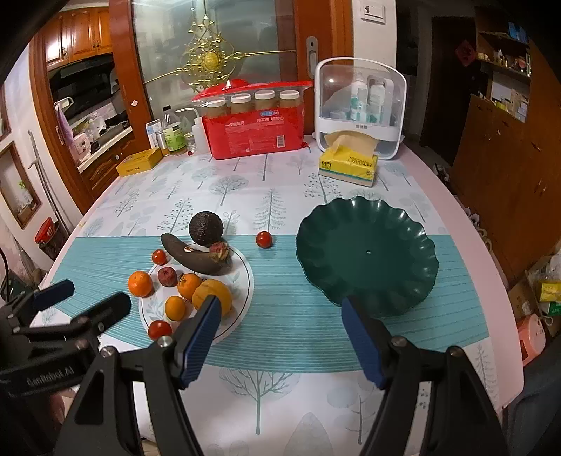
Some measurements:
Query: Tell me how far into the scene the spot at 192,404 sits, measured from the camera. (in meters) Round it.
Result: About 0.19 m.
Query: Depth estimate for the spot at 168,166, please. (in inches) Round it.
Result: About 24 in.
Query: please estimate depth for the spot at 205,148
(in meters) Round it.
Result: About 0.65 m.
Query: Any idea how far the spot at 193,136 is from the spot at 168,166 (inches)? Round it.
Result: About 5 in.
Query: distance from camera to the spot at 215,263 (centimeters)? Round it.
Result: About 30 cm.
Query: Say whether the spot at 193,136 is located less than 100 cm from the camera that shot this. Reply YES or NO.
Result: YES.
